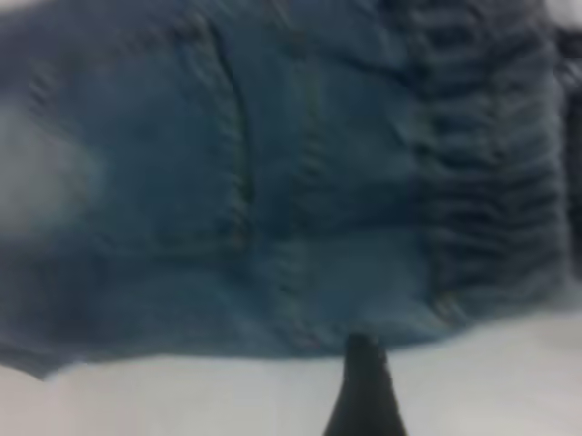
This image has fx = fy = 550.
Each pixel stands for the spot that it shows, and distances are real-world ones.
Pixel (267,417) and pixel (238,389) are 2.1 centimeters apart.
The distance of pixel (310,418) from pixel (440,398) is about 6.2 centimeters.
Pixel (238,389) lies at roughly 28.9 centimeters from the camera.
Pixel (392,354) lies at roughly 26.3 centimeters from the camera.
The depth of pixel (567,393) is 23.5 centimeters.
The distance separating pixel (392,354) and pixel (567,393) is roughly 7.5 centimeters.
